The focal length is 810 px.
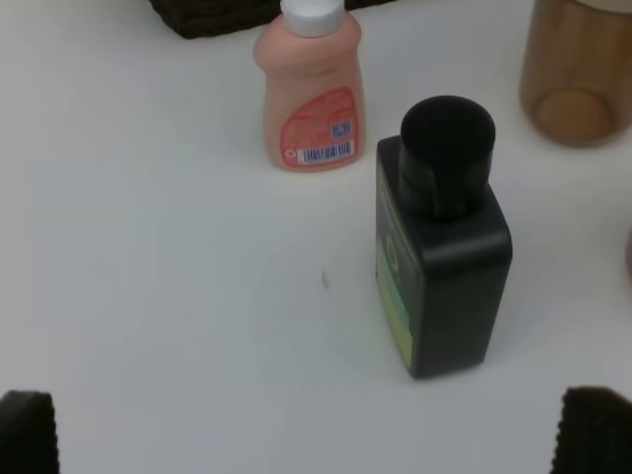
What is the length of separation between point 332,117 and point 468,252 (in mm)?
154

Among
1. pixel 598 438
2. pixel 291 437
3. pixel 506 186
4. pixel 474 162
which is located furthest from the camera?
pixel 506 186

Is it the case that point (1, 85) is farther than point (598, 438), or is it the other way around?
point (1, 85)

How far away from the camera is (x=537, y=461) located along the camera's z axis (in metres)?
0.361

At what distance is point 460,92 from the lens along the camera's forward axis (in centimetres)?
48.5

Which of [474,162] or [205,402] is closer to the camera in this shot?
[474,162]

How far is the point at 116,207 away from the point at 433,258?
217mm

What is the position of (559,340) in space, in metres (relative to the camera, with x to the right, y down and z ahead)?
(0.115, 0.049, 0.393)

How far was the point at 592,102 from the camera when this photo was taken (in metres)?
0.413

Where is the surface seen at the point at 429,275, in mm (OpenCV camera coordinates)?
(41, 14, 293)

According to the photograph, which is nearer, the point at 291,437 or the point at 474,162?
the point at 474,162

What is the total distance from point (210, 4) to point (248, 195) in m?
0.130

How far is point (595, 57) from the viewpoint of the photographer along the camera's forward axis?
0.385 meters

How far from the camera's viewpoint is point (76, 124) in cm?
47.7

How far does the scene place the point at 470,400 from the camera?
0.378 metres

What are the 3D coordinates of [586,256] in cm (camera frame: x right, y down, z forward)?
(13.6, 1.0, 41.8)

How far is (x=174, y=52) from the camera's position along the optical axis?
508 millimetres

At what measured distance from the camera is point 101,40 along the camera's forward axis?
51.6 centimetres

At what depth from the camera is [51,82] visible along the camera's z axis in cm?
49.6

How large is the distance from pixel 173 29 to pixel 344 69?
0.547 ft

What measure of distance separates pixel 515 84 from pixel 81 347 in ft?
0.951

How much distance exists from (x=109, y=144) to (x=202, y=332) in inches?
5.48

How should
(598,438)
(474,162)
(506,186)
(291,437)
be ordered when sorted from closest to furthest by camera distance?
1. (598,438)
2. (474,162)
3. (291,437)
4. (506,186)
